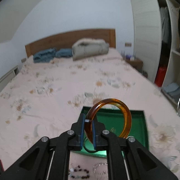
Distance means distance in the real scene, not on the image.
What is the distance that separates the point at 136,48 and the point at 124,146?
6.554 feet

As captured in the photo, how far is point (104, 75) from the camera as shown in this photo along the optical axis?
0.725 m

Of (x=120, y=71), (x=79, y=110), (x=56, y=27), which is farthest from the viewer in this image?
(x=56, y=27)

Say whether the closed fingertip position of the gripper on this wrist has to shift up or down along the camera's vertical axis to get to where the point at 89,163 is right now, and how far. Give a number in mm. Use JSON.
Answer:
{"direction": "down", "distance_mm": 212}

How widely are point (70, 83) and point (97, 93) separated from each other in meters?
0.254

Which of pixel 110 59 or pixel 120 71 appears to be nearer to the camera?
pixel 120 71

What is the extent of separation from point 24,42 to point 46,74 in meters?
1.316

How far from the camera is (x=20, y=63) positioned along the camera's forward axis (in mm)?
1499

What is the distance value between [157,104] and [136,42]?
1.622m

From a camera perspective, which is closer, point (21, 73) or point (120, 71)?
point (120, 71)

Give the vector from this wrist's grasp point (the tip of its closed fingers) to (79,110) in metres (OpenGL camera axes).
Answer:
(-0.049, -0.066, -0.292)

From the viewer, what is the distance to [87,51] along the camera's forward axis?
1082 mm

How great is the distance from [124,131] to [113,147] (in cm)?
7.7

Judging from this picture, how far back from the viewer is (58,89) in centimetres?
59.3

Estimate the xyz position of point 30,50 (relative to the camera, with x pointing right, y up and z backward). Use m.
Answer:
(-1.248, 0.861, -1.338)

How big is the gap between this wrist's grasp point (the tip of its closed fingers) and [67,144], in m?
0.075

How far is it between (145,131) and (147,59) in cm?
146.9

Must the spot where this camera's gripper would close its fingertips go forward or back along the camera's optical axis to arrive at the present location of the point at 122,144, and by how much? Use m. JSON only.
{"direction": "back", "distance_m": 0.068}

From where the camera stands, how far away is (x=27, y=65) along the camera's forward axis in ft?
3.750

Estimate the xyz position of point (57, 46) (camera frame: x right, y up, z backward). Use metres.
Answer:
(-0.628, 0.836, -1.398)

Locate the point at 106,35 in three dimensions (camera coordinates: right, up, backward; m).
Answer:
(0.312, 1.034, -1.357)

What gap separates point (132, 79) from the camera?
0.644 metres

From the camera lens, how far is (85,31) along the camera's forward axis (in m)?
1.300

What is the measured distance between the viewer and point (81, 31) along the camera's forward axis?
1.287 metres

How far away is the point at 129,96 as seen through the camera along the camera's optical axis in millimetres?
481

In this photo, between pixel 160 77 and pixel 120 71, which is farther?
pixel 160 77

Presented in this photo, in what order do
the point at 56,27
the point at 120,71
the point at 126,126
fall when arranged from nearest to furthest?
the point at 126,126
the point at 120,71
the point at 56,27
